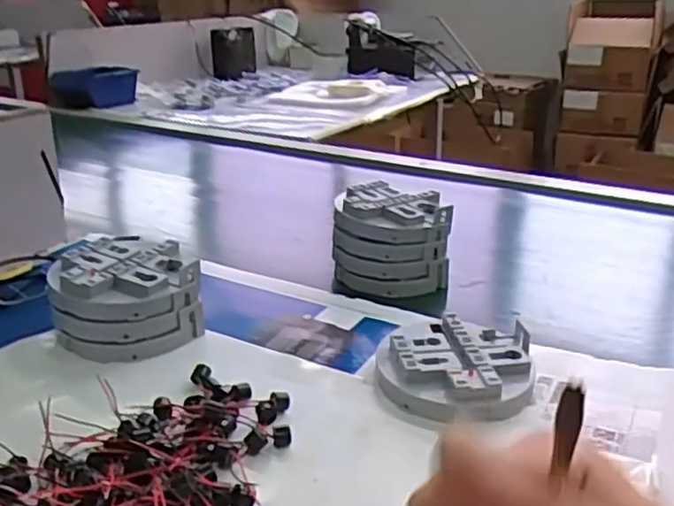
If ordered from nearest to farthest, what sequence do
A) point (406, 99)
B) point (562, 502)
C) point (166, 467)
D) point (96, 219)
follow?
point (562, 502) → point (166, 467) → point (406, 99) → point (96, 219)

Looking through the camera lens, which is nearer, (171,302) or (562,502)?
(562,502)

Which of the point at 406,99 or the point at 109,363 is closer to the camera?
the point at 109,363

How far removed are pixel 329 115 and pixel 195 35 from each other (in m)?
0.55

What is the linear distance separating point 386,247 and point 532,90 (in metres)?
2.16

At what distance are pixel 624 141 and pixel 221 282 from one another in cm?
216.1

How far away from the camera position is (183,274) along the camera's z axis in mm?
507

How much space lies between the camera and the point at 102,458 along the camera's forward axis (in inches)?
14.98

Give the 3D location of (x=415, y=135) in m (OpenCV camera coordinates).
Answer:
(0.281, -0.421, 2.554)

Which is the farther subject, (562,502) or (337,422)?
(337,422)

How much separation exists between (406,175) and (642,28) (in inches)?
76.19

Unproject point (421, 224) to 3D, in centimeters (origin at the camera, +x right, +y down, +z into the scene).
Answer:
(7.2, -2.4, 60.5)

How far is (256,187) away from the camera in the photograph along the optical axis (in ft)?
5.60

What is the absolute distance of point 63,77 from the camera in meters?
1.31

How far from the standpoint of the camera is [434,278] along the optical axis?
614mm

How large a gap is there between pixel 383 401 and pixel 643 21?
248.4cm

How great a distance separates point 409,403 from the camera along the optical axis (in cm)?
43.9

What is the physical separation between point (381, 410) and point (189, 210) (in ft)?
5.57

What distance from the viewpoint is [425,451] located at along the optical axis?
405 millimetres

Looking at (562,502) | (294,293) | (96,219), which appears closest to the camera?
(562,502)

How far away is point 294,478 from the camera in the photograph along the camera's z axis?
0.39m

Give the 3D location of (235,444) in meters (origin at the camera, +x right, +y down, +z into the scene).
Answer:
(-0.057, 0.107, 0.398)

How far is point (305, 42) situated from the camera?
5.884 feet
